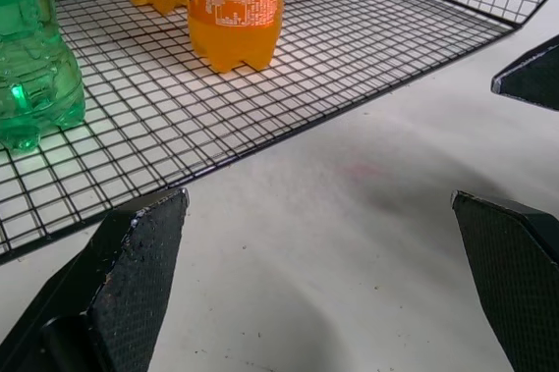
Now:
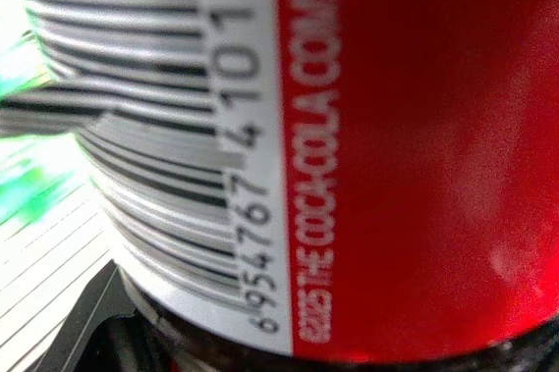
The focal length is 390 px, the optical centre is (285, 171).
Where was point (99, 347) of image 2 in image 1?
on the gripper
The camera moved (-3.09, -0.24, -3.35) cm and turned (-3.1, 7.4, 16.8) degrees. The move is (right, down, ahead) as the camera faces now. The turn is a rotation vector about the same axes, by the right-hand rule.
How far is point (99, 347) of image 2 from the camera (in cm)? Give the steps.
In image 1: it moves with the camera, so can't triangulate
Depth by eye: about 6.1 cm
